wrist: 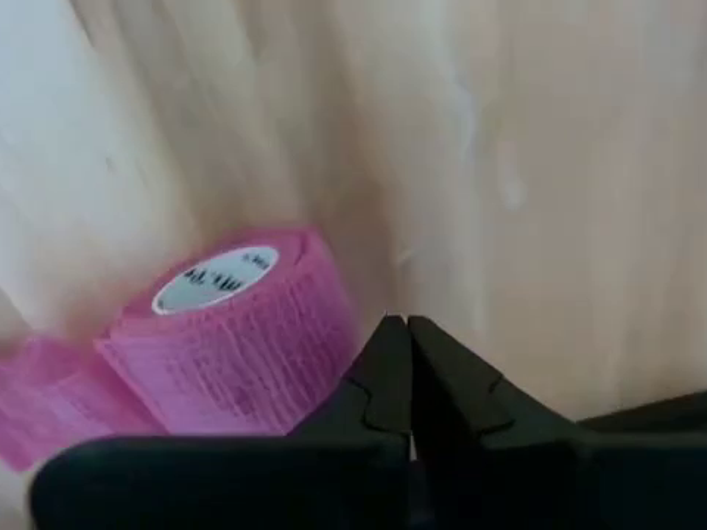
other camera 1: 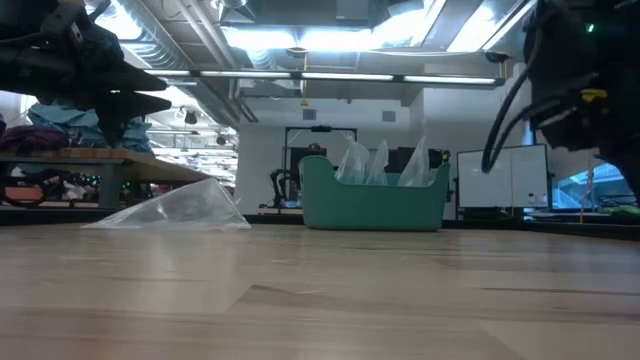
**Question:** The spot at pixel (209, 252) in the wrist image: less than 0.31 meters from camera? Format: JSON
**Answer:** {"estimate": true}

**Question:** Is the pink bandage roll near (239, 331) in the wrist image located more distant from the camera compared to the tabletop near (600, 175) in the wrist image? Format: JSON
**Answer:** {"estimate": false}

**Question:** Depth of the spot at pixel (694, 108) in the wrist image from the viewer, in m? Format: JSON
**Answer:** {"estimate_m": 0.124}

